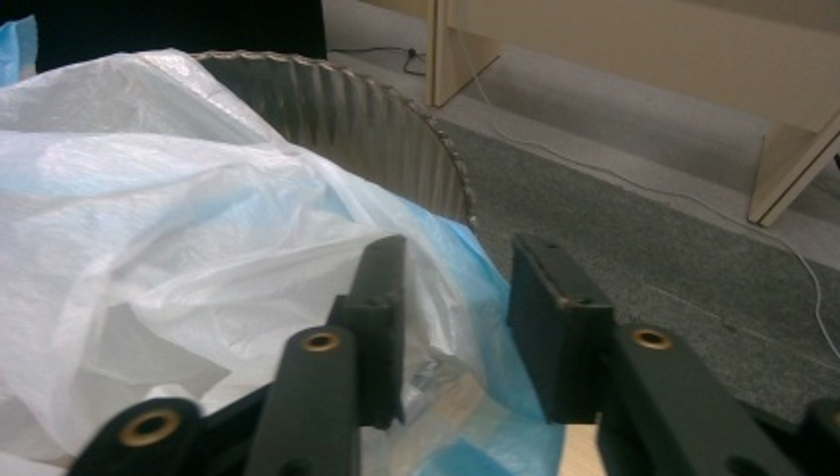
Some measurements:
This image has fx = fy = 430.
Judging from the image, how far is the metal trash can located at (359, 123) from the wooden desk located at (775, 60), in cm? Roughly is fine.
About 132 cm.
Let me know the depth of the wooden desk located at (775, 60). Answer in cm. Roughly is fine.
About 106 cm.
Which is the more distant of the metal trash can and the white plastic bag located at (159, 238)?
The metal trash can.
